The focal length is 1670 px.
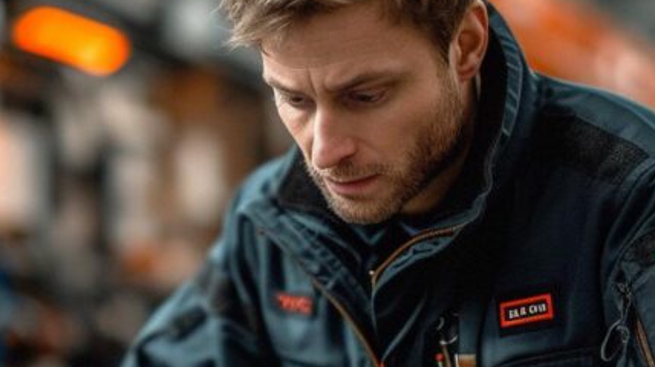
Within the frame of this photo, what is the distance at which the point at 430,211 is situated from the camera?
2277 millimetres

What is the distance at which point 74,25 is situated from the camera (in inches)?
219

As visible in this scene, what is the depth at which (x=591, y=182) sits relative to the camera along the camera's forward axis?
2125mm

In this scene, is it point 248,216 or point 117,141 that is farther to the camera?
point 117,141

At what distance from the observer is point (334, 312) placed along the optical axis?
2.38 meters

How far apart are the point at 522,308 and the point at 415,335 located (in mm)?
159

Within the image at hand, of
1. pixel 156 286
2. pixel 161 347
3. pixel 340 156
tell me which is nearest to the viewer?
pixel 340 156

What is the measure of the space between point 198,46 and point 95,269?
96 cm

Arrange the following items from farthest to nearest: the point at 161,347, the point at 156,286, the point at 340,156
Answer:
the point at 156,286 → the point at 161,347 → the point at 340,156

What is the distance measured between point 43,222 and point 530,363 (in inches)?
178

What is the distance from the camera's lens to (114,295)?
21.4 feet

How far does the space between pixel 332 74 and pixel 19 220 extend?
4.43m

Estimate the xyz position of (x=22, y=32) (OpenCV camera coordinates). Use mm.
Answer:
(-999, -494, 5453)

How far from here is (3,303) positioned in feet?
19.7

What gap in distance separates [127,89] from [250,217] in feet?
15.7

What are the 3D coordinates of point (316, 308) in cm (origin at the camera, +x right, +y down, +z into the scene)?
(-2, 18, 239)

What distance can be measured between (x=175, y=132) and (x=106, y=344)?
1.39 meters

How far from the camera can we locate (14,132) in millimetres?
6429

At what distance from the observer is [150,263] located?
271 inches

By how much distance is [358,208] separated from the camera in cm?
217

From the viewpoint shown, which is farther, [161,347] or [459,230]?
[161,347]

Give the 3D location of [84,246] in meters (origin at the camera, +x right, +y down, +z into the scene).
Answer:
(-0.99, 0.26, 6.75)

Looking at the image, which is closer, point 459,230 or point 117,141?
point 459,230
